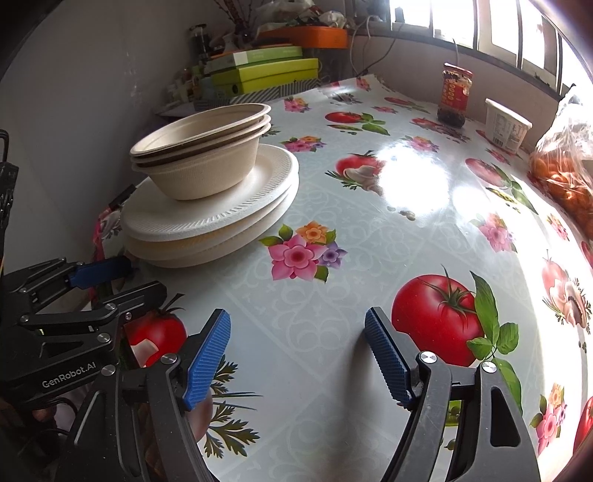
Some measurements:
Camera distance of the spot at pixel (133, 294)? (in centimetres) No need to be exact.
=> about 12 cm
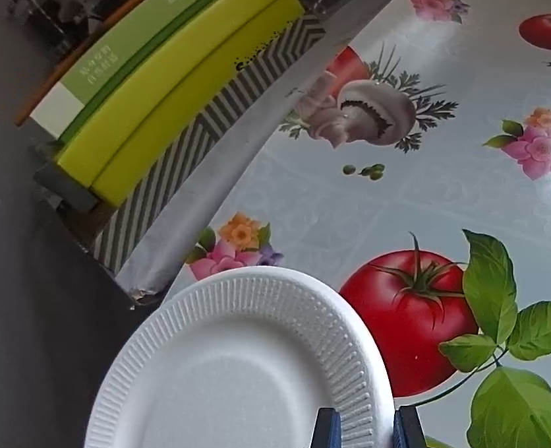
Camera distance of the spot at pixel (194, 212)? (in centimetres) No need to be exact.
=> about 33 cm
